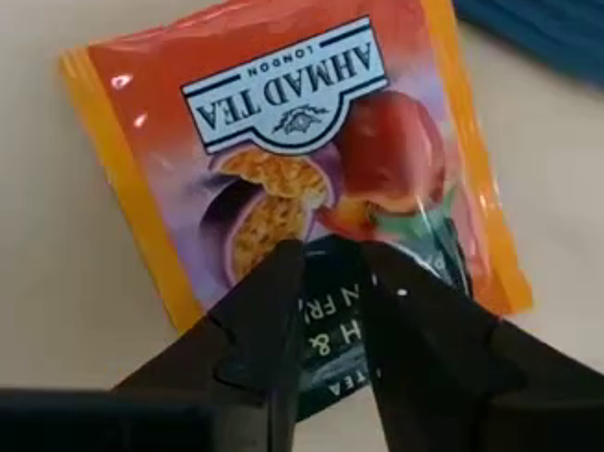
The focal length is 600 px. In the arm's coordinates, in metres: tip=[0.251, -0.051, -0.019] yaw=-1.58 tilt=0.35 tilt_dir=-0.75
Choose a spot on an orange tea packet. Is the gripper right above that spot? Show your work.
Orange tea packet: at (289, 120)
Where the gripper would land: (311, 268)
Gap right in the picture: about -0.008 m
Gap up in the picture: about 0.027 m
Picture right, in the arm's axes = (cos(yaw), sin(yaw)) = (cos(-1.58), sin(-1.58)) = (-0.009, -1.000)
Picture up, in the arm's axes = (-sin(yaw), cos(yaw)) = (1.000, -0.009)
Move = gap right * picture right + gap up * picture up = -0.008 * (-0.009, -1.000) + 0.027 * (1.000, -0.009) = (0.027, 0.008) m
Target = tip + move = (0.251, -0.051) + (0.027, 0.008) = (0.278, -0.043) m
Distance to move = sqrt(0.027^2 + 0.008^2) = 0.028 m
Lined up (within 0.02 m)? 0.028 >= 0.02, so no
